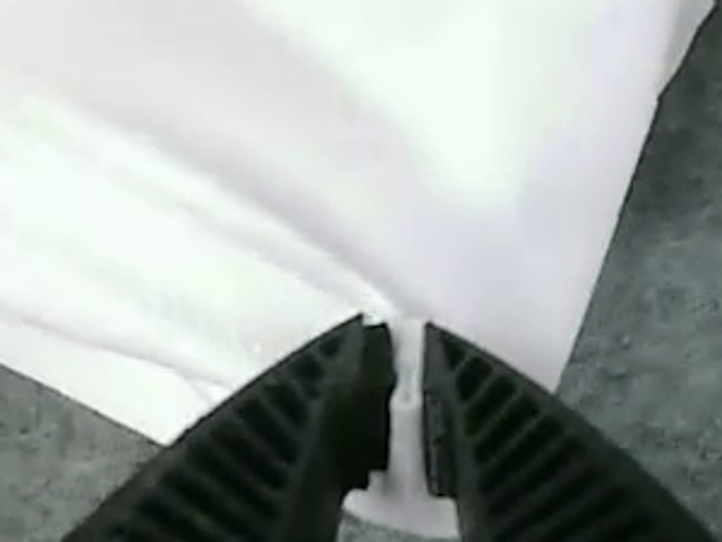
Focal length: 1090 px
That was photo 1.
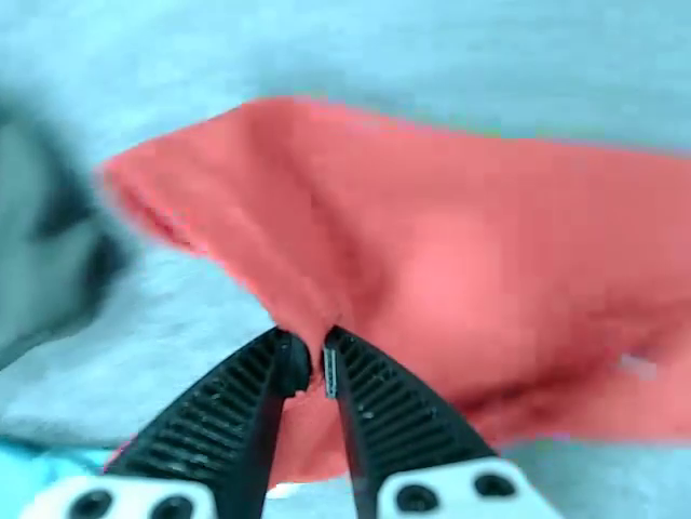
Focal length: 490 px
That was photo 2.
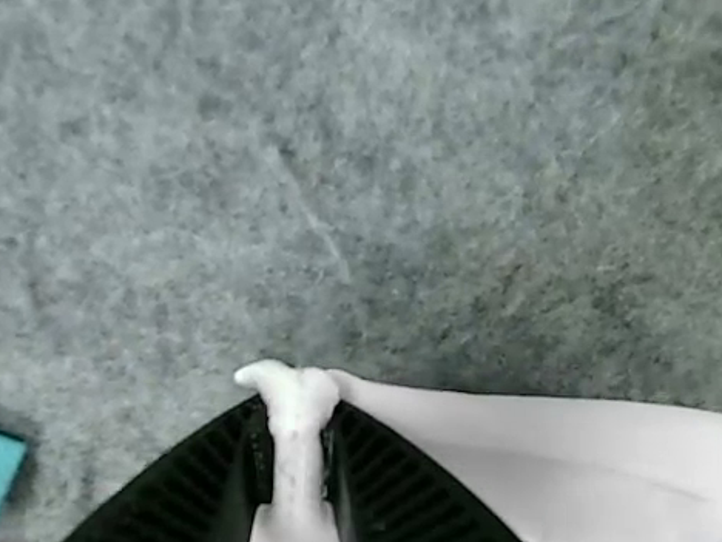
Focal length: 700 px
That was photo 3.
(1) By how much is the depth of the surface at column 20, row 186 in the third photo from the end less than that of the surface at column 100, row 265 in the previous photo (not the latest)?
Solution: 2.5 centimeters
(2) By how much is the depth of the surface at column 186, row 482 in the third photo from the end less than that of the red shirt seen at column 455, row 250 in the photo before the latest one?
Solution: 7.4 centimeters
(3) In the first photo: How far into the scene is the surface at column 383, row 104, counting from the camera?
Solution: 15.6 centimeters
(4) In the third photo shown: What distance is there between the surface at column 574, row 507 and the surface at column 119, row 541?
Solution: 8.1 centimeters
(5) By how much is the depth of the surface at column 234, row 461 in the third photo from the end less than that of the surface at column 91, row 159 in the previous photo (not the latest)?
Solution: 7.7 centimeters
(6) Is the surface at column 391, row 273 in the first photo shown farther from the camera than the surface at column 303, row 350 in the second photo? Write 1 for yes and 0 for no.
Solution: 1
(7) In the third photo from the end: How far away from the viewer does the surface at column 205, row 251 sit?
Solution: 16.7 centimeters
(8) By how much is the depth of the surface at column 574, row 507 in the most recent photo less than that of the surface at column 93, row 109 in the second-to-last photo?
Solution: 5.4 centimeters
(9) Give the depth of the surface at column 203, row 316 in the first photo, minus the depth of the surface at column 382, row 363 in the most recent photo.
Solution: 4.8 centimeters
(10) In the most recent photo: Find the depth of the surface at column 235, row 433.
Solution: 11.6 centimeters
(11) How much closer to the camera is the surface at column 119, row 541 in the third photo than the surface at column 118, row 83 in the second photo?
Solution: 9.1 centimeters
